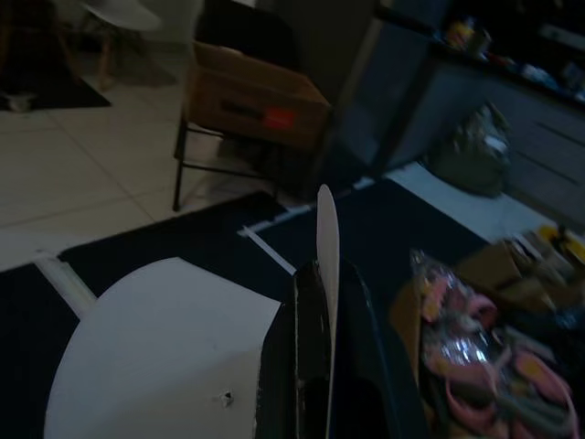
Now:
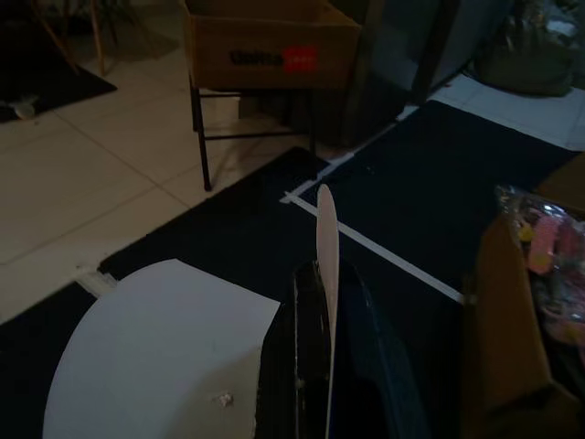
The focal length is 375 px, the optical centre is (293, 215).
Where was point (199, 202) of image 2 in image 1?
[165, 219]
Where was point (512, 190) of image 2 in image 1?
[422, 254]
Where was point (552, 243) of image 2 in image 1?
[441, 298]
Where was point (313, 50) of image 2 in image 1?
[290, 114]
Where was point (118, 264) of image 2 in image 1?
[78, 256]
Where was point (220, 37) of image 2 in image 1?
[217, 87]
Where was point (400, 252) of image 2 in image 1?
hidden
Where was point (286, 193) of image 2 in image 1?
[244, 227]
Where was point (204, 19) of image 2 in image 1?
[207, 71]
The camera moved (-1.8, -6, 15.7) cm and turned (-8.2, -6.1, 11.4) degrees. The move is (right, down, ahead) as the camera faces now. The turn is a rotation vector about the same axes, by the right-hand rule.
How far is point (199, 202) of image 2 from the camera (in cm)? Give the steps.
Match in image 1: (165, 219)
Lens distortion: small
Corrected for the turn = (165, 219) rotated by (8.2, 6.1, -11.4) degrees = (206, 187)
Parallax in y = 187 - 202 = -15 px
Pixels from centre = 187 - 215 = -28 px
Depth = (focal length · move down - pixels from centre · move ahead) / parallax = (375 · (-6) - (-28) · 15.7) / (-15) = (-2250 - (-439.6)) / (-15) = -1810.4 / (-15) = 120.7 cm
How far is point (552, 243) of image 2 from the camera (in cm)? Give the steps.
Match in image 1: (441, 298)
Lens distortion: small
Corrected for the turn = (441, 298) rotated by (8.2, 6.1, -11.4) degrees = (495, 210)
Parallax in x = 495 - 552 = -57 px
Pixels from centre = 495 - 293 = 202 px
Depth = (focal length · move right - pixels from centre · move ahead) / parallax = (375 · (-1.8) - 202 · 15.7) / (-57) = (-675 - 3171.4) / (-57) = -3846.4 / (-57) = 67.5 cm
